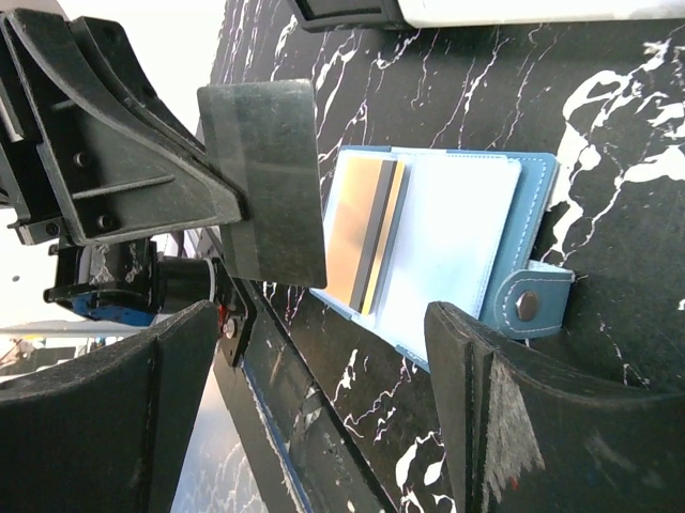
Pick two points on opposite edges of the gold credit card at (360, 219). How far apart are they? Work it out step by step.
Physical size ≈ 8.6 cm
Edge pixels: (344, 303), (373, 157)
Size in the image = √((373 − 344)² + (303 − 157)²) = 149 px
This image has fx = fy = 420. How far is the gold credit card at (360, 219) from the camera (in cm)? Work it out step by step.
Distance from the camera = focal length × physical size / size in the image = 420 × 8.6 / 149 = 24.2 cm
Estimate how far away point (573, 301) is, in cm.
15.0
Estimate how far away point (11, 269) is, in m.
0.368
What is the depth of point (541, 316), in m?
0.136
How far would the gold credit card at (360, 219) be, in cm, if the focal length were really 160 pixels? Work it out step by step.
Distance from the camera = focal length × physical size / size in the image = 160 × 8.6 / 149 = 9.2 cm
